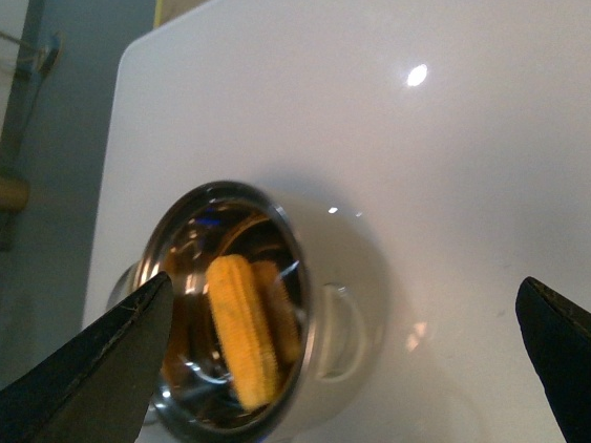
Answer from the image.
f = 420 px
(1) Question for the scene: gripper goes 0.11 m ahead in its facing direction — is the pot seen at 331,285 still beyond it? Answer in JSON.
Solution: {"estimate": true}
